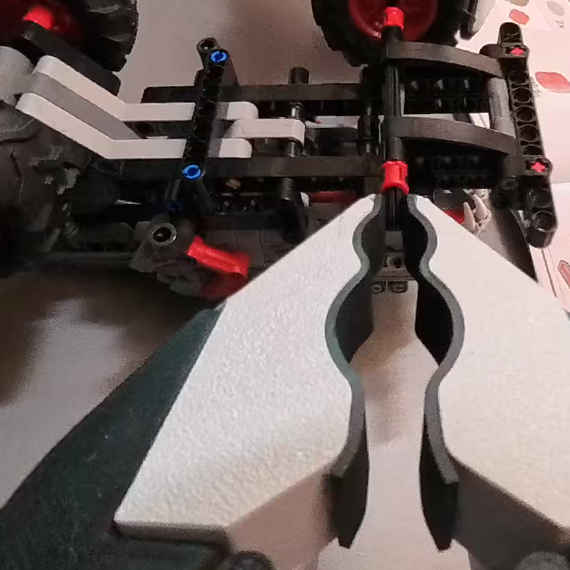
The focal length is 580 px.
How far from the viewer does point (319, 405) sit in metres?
0.079

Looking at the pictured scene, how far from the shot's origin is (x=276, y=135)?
0.184 metres

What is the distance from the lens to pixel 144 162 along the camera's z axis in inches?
7.05

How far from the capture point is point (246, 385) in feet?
0.275

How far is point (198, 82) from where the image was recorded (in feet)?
0.632

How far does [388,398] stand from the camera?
0.728ft

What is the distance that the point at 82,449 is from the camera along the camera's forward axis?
79 mm

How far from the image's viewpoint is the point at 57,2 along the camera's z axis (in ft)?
0.623
